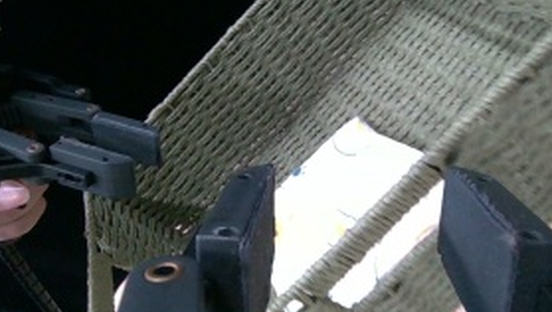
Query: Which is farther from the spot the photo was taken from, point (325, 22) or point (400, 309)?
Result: point (325, 22)
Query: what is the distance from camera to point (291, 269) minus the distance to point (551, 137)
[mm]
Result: about 132 millimetres
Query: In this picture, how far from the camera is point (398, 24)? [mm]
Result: about 416 millimetres
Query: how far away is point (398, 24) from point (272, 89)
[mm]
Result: about 140 millimetres
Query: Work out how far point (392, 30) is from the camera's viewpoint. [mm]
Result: about 417 millimetres
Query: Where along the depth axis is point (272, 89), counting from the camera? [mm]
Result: about 424 millimetres
